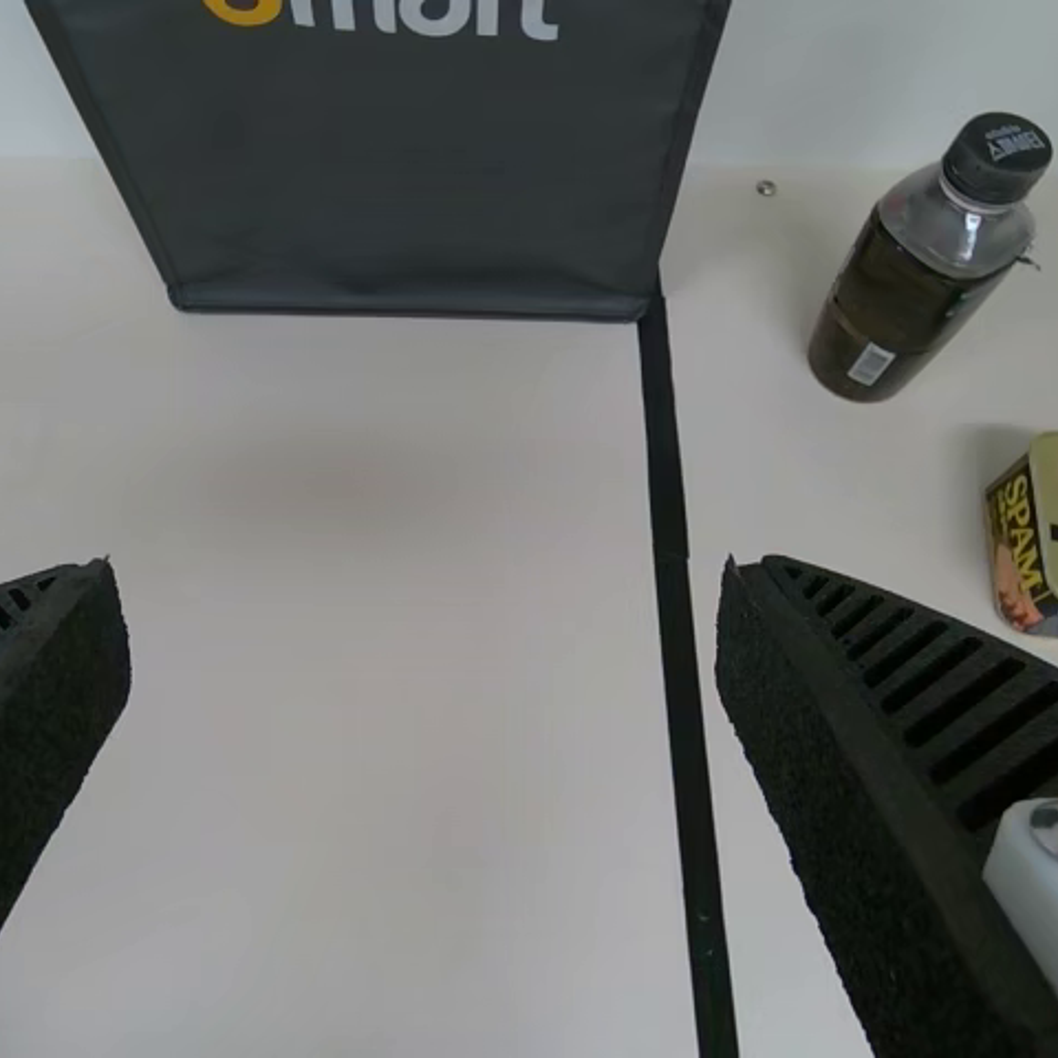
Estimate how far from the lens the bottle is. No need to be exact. It's about 42cm away.
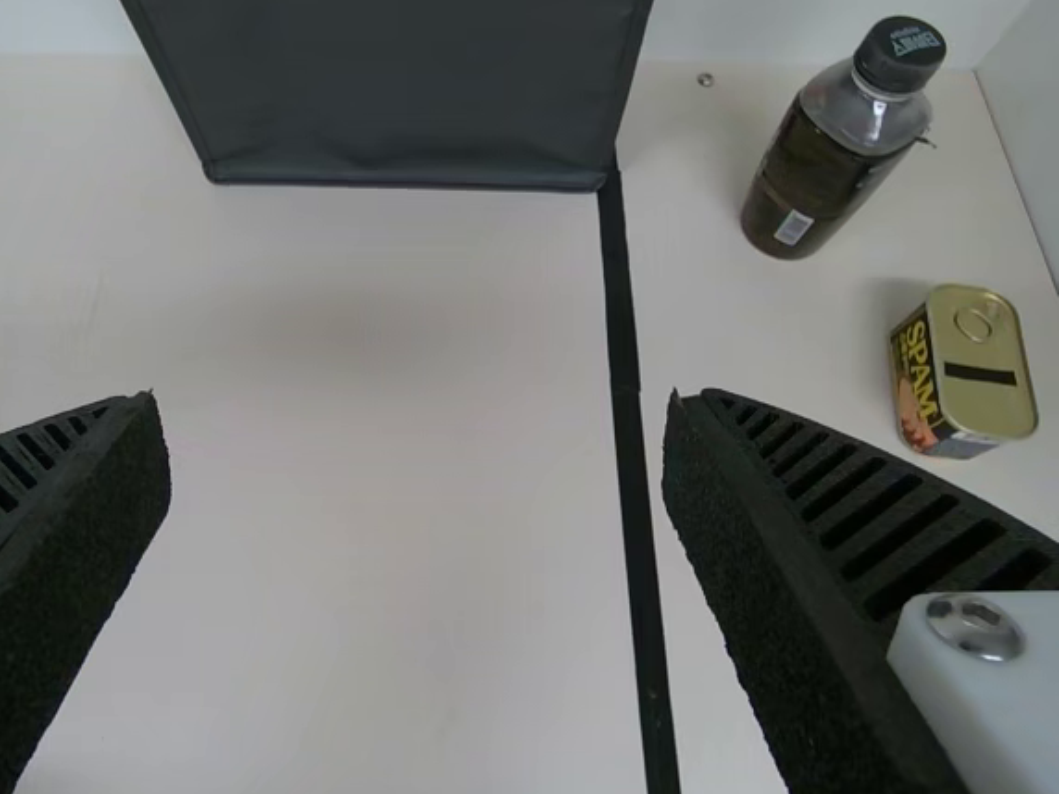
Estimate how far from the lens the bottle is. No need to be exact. It's about 43cm away.
